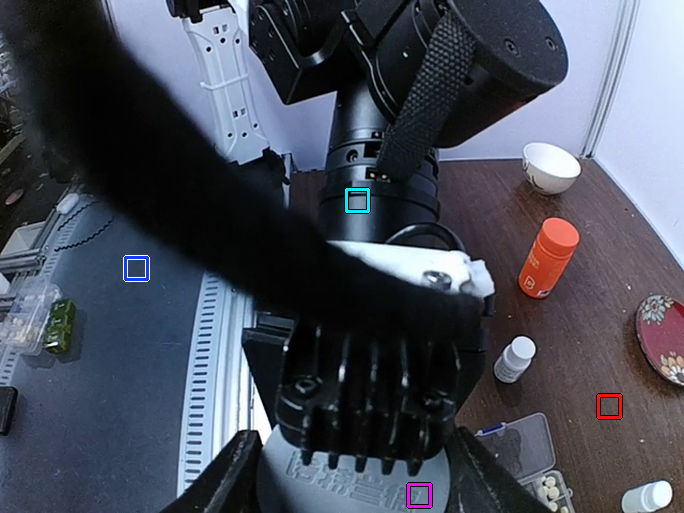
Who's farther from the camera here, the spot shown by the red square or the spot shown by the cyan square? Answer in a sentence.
Of the spot shown by the red square and the spot shown by the cyan square, the one with the larger depth is the spot shown by the red square.
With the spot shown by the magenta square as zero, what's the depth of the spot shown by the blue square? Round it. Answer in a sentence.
Seen from the camera, the spot shown by the blue square lies further off than the spot shown by the magenta square by about 45 cm.
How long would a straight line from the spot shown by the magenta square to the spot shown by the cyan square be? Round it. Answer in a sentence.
A straight line from the spot shown by the magenta square to the spot shown by the cyan square would be 11 cm long.
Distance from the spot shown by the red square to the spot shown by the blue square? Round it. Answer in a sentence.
As the crow flies, the spot shown by the blue square to the spot shown by the red square is 71 cm.
